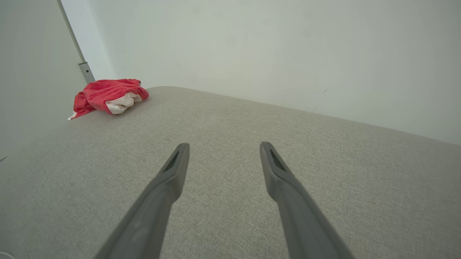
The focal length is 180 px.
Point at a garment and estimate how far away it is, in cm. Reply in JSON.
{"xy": [106, 96], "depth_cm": 38.4}
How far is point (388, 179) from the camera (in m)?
0.22
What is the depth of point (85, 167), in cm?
28.1
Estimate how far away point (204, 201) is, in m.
0.21
